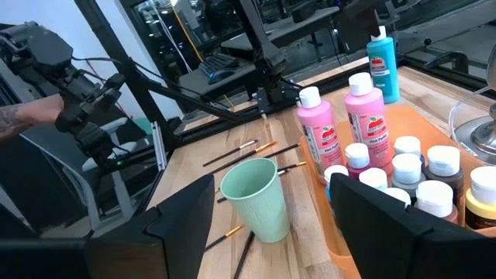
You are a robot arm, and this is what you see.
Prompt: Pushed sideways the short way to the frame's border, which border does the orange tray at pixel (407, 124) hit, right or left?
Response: right

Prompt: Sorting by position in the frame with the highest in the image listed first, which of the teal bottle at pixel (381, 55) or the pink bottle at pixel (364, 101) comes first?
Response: the teal bottle

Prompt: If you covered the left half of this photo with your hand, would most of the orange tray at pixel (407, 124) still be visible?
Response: yes

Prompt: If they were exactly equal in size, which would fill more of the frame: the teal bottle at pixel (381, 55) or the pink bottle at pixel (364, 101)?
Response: the pink bottle

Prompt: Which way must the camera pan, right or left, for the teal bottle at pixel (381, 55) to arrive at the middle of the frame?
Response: right

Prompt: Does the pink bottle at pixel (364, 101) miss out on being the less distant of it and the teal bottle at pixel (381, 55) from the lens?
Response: no

